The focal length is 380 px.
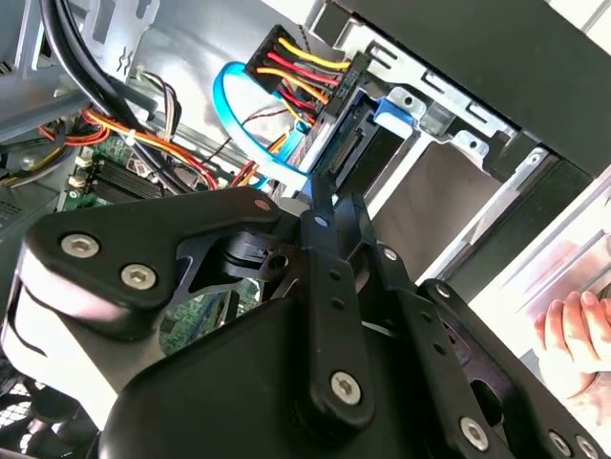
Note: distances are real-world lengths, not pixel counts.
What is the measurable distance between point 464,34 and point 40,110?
23.8cm

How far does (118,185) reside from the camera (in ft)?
1.067

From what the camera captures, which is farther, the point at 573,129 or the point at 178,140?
the point at 178,140

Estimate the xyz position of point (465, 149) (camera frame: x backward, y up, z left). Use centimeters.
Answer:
(-16.6, 3.4, -7.1)

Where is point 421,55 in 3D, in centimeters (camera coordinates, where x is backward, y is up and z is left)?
(-13.4, 6.1, -4.2)

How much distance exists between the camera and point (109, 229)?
0.077 metres

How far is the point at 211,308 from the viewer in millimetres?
377

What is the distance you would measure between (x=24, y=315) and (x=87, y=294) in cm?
2.1

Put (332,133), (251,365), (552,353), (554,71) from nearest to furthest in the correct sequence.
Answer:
(251,365) → (554,71) → (332,133) → (552,353)

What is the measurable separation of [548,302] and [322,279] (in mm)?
418

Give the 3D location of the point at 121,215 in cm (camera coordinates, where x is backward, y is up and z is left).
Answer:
(-8.2, 0.3, 4.0)

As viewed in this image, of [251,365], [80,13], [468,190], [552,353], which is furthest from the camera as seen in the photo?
[552,353]

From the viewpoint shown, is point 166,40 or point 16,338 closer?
point 16,338

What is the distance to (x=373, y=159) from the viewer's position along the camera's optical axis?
17.6 centimetres

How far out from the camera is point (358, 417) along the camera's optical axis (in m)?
0.060

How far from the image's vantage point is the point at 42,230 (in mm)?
69

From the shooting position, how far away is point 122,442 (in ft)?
0.163

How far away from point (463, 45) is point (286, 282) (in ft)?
0.341

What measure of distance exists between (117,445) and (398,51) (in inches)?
5.55

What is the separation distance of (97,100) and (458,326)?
213mm

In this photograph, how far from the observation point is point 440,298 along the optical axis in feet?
0.380

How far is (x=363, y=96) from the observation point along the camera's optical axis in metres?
0.167

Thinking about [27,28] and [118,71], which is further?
[118,71]
